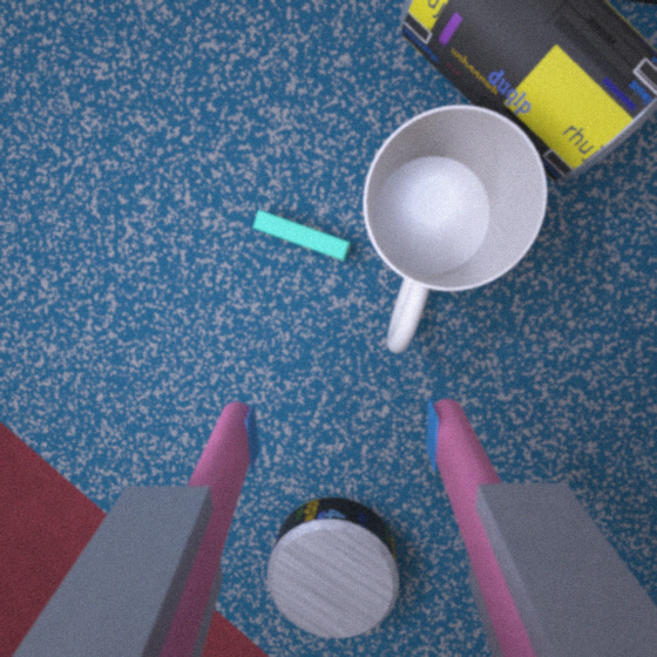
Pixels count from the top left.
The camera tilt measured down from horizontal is 80 deg.
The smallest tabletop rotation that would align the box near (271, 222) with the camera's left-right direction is 20 deg.
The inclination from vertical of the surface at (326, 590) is 90 deg.
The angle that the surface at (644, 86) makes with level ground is 9 deg.
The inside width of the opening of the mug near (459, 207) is 0.08 meters.
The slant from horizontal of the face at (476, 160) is 85 deg.
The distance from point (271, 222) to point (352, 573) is 0.22 meters.
